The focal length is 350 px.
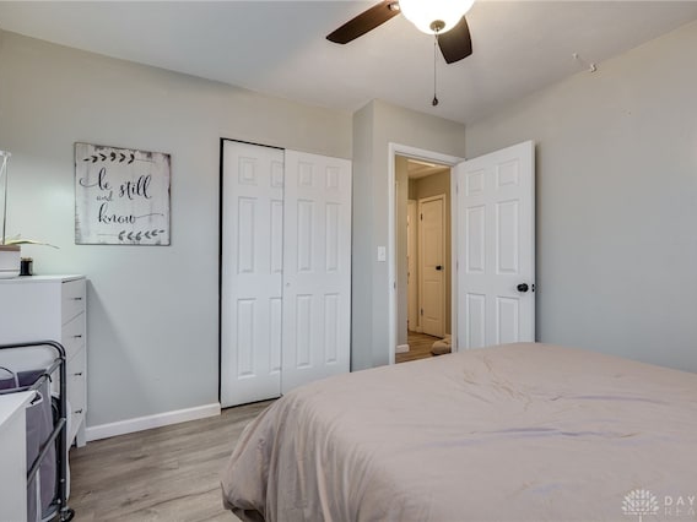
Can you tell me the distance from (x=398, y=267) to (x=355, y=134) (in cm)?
188

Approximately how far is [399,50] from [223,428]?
2744 millimetres

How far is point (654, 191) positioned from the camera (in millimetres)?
2057

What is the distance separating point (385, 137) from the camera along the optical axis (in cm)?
295

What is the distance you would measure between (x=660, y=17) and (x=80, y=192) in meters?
3.55

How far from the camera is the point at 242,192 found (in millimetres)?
2772

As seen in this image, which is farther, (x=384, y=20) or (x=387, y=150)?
(x=387, y=150)

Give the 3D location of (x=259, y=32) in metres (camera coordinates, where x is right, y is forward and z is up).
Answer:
(-0.51, 2.09, 1.34)

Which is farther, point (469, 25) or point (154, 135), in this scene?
point (154, 135)

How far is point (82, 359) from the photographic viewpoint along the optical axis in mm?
2171

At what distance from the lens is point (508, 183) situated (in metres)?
2.77

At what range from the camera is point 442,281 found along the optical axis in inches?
205

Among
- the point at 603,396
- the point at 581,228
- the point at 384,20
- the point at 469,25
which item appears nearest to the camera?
the point at 603,396

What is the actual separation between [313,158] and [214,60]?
39.0 inches

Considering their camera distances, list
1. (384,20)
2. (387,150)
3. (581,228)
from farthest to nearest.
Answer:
(387,150), (581,228), (384,20)

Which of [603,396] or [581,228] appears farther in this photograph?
[581,228]

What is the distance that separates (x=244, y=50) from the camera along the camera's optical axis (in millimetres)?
2280

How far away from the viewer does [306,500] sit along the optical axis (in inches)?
39.1

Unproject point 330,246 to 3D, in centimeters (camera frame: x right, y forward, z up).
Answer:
(-15, 312, 13)

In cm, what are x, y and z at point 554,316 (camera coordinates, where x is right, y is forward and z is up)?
(157, 261, -43)

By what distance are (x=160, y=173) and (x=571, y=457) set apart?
2.70 meters

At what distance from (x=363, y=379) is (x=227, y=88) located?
2.46m

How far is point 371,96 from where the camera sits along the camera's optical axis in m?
2.85
